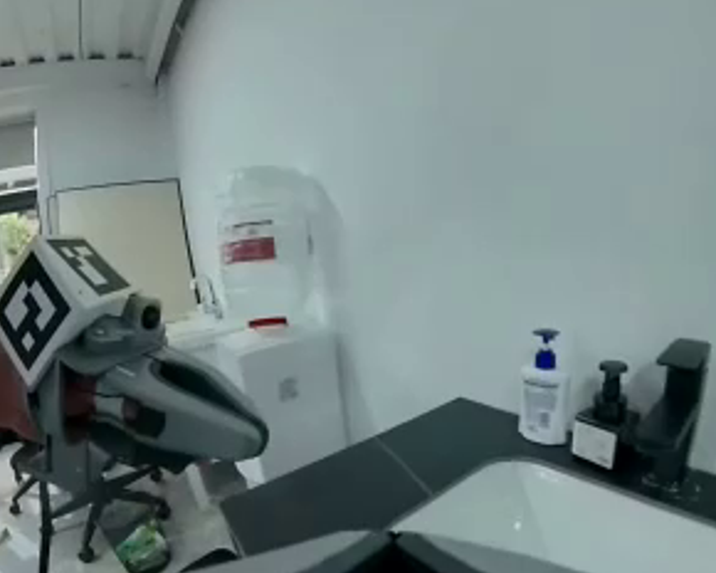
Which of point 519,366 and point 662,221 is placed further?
point 519,366

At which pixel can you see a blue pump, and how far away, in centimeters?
(546, 359), 46.8 centimeters

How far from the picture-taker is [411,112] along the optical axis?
0.699 metres

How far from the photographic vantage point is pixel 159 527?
117.9cm

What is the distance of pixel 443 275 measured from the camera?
684 millimetres

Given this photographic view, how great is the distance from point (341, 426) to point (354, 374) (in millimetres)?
186

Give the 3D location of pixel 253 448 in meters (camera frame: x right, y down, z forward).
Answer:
(-0.064, 0.094, 0.205)

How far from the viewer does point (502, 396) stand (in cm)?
59.8

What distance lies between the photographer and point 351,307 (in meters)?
0.956

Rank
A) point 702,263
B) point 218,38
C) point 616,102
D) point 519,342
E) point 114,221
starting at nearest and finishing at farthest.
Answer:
point 702,263, point 616,102, point 519,342, point 218,38, point 114,221

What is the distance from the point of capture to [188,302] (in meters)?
2.648

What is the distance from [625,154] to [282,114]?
39.49 inches

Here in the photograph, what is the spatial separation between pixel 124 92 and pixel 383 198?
307.7 cm

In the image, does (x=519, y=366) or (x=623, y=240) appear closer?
(x=623, y=240)

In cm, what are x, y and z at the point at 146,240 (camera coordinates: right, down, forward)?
(-153.9, -36.1, 259.4)

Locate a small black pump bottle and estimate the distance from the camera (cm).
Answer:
(603, 418), 38.9 cm

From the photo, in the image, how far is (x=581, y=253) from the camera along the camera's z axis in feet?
1.525

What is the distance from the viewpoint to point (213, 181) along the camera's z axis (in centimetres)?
187.4

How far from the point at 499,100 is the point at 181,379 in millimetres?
575
